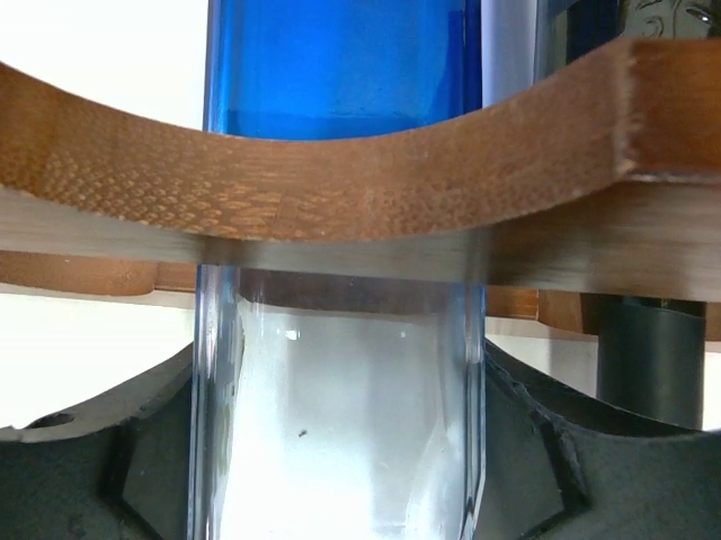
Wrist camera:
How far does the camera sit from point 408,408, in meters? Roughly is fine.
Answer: 0.10
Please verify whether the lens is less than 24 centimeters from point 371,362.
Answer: Yes
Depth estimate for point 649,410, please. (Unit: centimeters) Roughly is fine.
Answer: 14
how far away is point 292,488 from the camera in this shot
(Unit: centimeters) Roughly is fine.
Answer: 10
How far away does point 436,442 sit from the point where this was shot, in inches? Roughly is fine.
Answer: 4
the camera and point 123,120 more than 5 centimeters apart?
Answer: Yes
